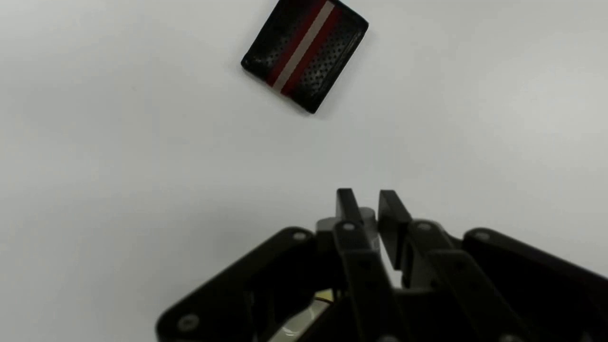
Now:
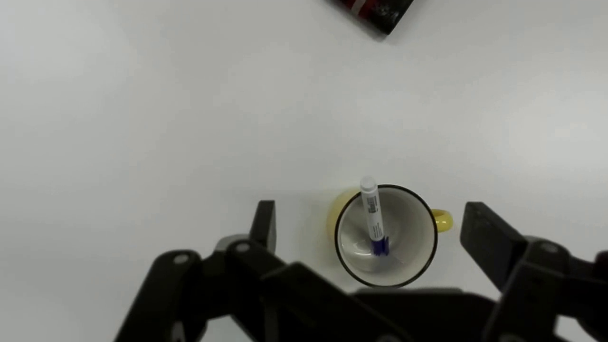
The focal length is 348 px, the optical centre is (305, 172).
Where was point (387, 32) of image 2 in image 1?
[312, 109]
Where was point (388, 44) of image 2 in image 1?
[316, 119]
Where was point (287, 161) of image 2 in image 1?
[214, 246]
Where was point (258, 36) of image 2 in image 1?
[173, 118]
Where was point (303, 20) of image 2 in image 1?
[222, 97]
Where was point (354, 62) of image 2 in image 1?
[280, 140]
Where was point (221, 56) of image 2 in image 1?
[133, 142]
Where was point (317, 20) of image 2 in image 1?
[237, 97]
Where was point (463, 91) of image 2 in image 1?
[395, 163]
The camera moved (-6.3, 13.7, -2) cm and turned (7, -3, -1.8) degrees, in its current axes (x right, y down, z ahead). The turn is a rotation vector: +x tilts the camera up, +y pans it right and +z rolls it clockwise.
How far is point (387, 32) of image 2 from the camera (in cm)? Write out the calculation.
Same point in image 1: (312, 109)
Lens distortion: small
Without the rotation = (312, 109) rotated by (-7, 3, 1.8) degrees = (331, 153)
Disparity in y = 153 - 32 = 121 px
Pixels from centre = 153 - 172 = -19 px
Depth = (focal length · move down - pixels from centre · move ahead) / disparity = (348 · 13.7 - (-19) · (-2)) / 121 = (4767.6 - 38) / 121 = 4729.6 / 121 = 39.1 cm
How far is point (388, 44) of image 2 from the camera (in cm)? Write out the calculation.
Same point in image 1: (316, 119)
Lens distortion: small
Without the rotation = (316, 119) rotated by (-7, 3, 1.8) degrees = (335, 162)
Disparity in y = 162 - 44 = 118 px
Pixels from centre = 162 - 172 = -10 px
Depth = (focal length · move down - pixels from centre · move ahead) / disparity = (348 · 13.7 - (-10) · (-2)) / 118 = (4767.6 - 20) / 118 = 4747.6 / 118 = 40.2 cm
